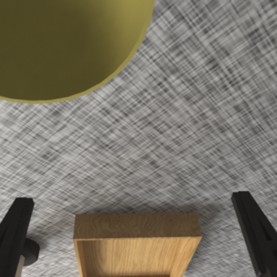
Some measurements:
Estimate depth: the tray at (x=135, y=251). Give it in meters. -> 0.558 m
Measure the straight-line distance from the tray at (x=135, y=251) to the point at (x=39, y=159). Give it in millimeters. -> 299 mm
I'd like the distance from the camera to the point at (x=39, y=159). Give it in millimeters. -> 360 mm
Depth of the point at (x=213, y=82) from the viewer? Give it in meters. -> 0.294 m
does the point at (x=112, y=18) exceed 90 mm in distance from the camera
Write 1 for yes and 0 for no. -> 1
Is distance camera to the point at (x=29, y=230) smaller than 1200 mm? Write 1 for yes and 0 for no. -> 1
